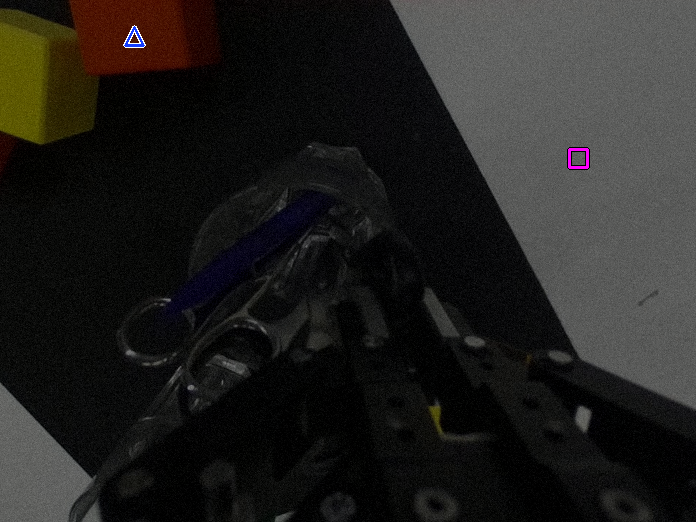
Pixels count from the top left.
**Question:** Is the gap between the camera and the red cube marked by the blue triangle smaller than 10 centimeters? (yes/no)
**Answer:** no

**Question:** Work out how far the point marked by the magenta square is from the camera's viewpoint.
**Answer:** approximately 26.7 centimeters

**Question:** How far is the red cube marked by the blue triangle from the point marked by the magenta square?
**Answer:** approximately 22.2 centimeters

